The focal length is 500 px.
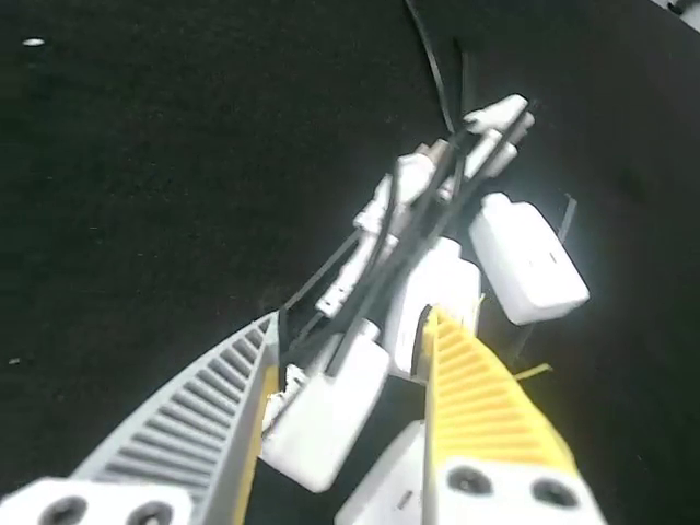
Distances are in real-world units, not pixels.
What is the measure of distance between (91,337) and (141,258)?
0.031 m

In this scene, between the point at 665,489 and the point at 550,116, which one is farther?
the point at 550,116

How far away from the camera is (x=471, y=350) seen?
0.114 metres

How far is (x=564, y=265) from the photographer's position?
0.664 feet

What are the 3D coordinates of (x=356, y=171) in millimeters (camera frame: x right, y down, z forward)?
(8, -37, 220)

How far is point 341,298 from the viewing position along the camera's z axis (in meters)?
0.183

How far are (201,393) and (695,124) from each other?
0.341 m

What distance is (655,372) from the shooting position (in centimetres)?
23.3

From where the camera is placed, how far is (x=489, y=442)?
8.7 cm

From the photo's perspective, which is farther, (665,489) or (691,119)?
(691,119)

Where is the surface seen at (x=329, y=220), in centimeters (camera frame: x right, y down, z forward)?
(-0.3, -1.5, 20.8)

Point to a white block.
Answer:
(323,420)

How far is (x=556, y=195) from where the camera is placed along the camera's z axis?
25.2 centimetres

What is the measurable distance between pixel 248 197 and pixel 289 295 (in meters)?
0.043

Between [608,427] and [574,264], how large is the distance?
7.4 cm

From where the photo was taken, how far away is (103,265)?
17.6 cm

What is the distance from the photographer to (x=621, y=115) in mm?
287
